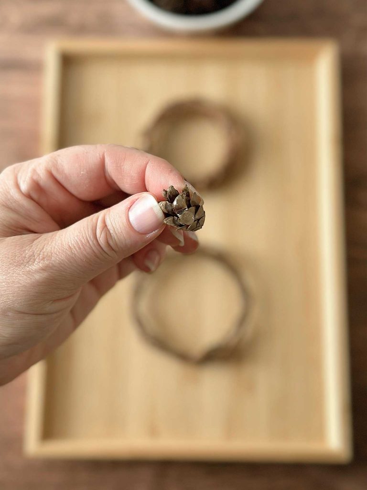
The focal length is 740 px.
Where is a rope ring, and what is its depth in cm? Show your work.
Location: (212, 349)
Edge pixels: (141, 335), (248, 299)
Span in pixels = √((248 - 141)² + (335 - 299)²) = 113 px
Physical span ≈ 8.0 cm
Distance = focal length × physical span / span in pixels = 740 × 8.0 / 113 = 52.4 cm
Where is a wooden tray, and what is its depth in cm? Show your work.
Location: (257, 235)
Edge pixels: (201, 458), (228, 41)
Span in pixels = √((228 - 201)² + (458 - 41)²) = 418 px
Physical span ≈ 29.8 cm
Distance = focal length × physical span / span in pixels = 740 × 29.8 / 418 = 52.8 cm
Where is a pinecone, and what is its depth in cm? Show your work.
Location: (183, 209)
Edge pixels: (163, 190), (201, 227)
Span in pixels = √((201 - 163)² + (227 - 190)²) = 53 px
Physical span ≈ 2.6 cm
Distance = focal length × physical span / span in pixels = 740 × 2.6 / 53 = 36.3 cm
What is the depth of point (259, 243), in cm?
53.1
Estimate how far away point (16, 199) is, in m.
0.396
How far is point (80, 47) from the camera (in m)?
0.539
